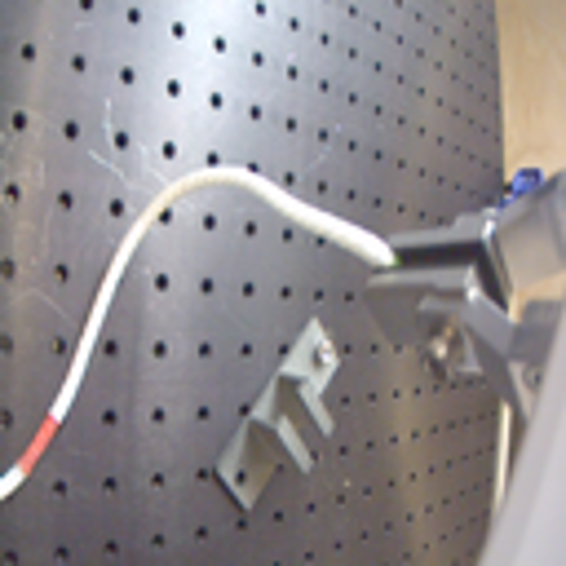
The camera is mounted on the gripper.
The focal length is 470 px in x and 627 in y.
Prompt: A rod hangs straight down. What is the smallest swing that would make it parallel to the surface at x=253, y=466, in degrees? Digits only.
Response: 89

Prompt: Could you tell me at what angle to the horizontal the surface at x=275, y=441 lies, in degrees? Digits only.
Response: 87

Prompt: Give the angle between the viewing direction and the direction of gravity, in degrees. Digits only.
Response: 36

